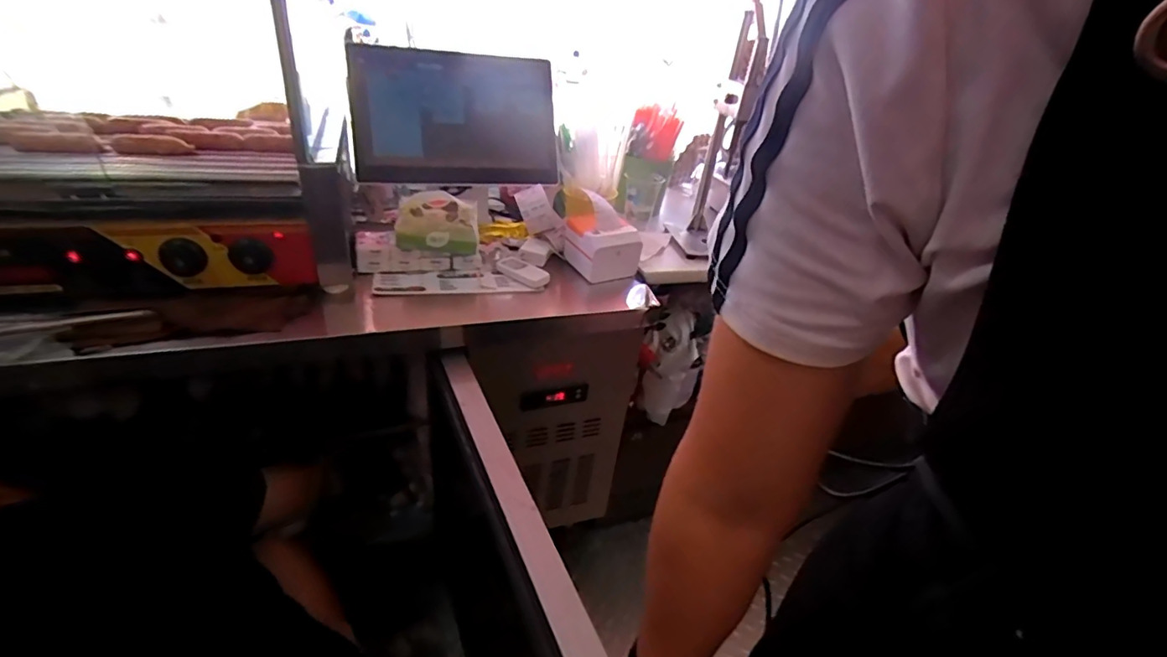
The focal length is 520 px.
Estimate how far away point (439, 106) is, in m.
0.973
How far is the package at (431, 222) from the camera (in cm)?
91.4
